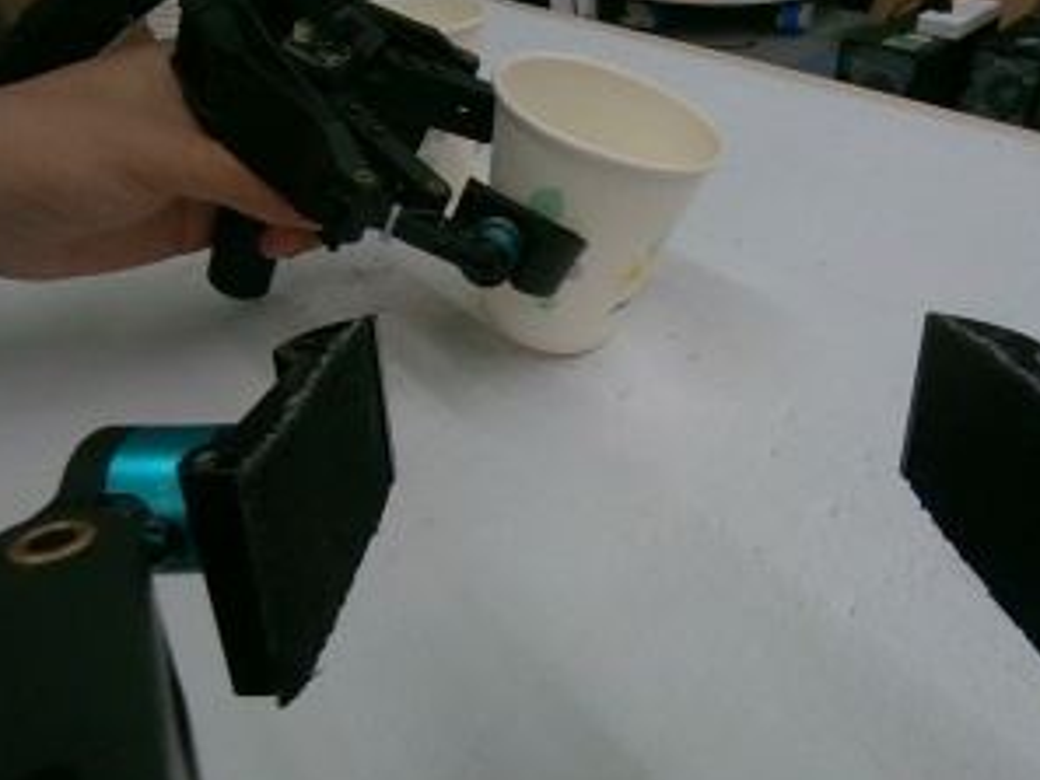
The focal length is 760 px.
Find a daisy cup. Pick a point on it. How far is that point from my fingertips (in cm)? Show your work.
Where the fingertips would meet: pixel (647, 449), depth ≈ 11.2 cm
Daisy cup: pixel (600, 197), depth ≈ 22.7 cm
Forward = object depth - fingertip depth = 22.7 - 11.2 = 11.5 cm
Right of the fingertips ≈ -0.5 cm
Down from the fingertips ≈ -6.8 cm
Straight-line distance = √(forward² + right² + down²) = √(11.5² + (-0.5)² + (-6.8)²) = 13.4 cm
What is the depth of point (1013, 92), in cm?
154.3
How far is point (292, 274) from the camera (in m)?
0.324
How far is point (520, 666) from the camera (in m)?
0.185
